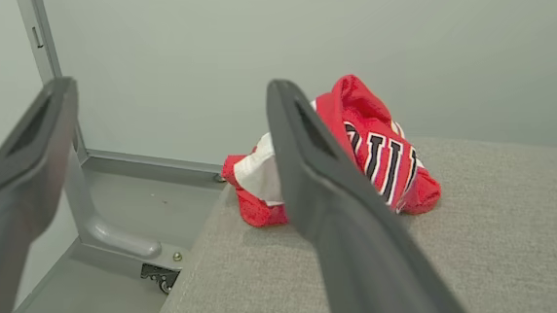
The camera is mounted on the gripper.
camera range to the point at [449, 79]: 782 mm.
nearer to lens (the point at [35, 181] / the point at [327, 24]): The point at [35, 181].
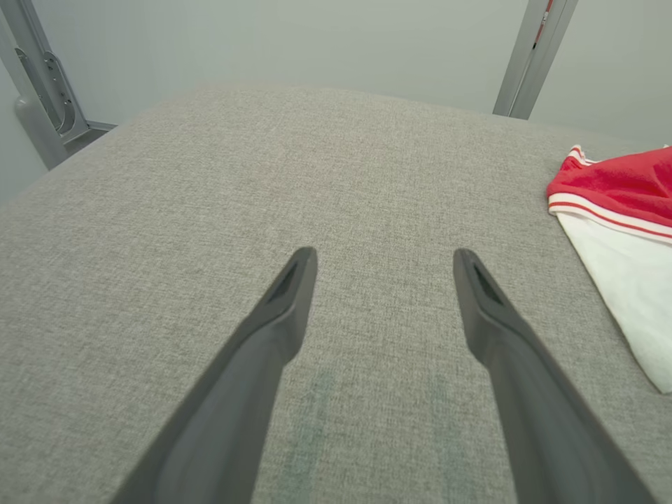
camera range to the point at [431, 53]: 587 mm.
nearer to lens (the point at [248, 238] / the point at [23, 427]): The point at [23, 427].
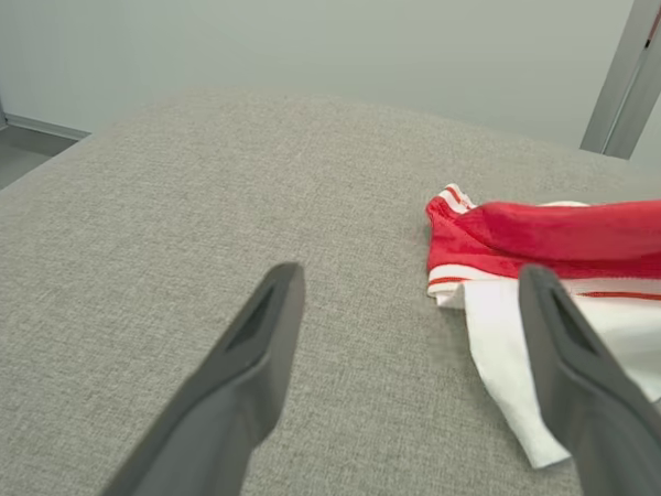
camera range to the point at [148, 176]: 335 mm.
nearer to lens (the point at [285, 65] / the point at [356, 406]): The point at [356, 406].
